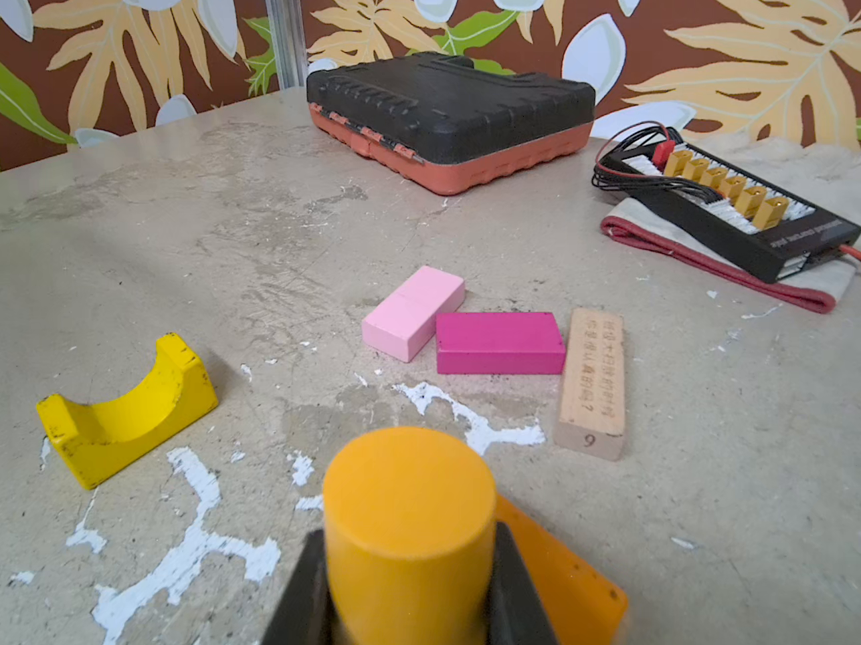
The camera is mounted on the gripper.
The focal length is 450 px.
Does the small plain wood block located at (593, 400) measure under 4.1 cm across?
A) No
B) Yes
B
camera-relative depth of the orange cylinder versus the small plain wood block located at (593, 400): closer or farther?
A) closer
B) farther
A
Compared with the small plain wood block located at (593, 400), is the orange cylinder further right or left in the photo?
A) left
B) right
A
